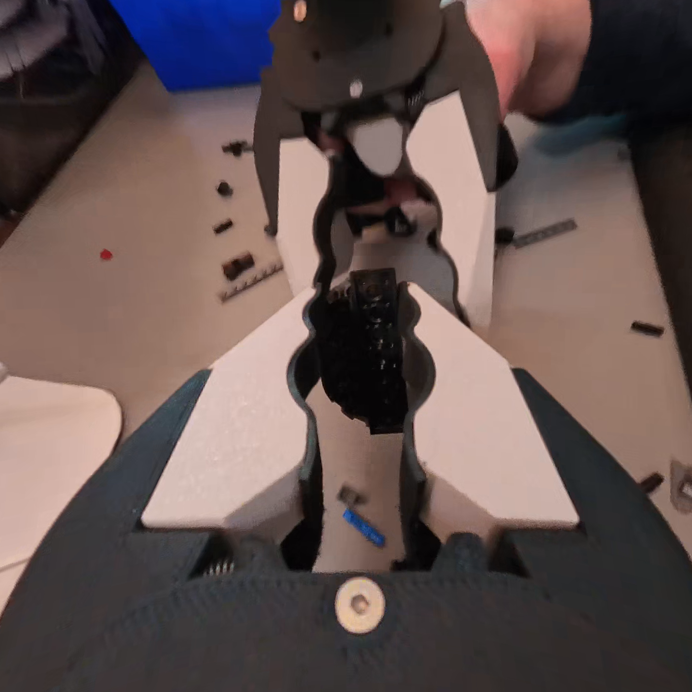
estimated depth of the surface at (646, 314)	0.24 metres
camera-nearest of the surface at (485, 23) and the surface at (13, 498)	the surface at (485, 23)
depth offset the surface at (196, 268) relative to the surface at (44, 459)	0.06 metres
